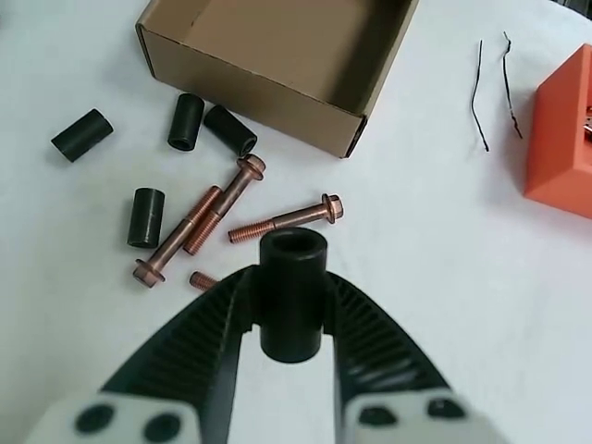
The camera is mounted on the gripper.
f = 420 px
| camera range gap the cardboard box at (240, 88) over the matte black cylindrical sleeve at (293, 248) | 4.9 inches. |
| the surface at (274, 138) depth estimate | 11.5 inches. |
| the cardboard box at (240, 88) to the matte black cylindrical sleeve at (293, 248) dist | 6.3 inches. |
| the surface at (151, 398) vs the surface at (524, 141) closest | The surface at (151, 398). |
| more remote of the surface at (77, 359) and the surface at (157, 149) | The surface at (157, 149). |
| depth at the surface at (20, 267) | 9.7 inches. |
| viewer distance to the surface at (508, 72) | 13.0 inches. |
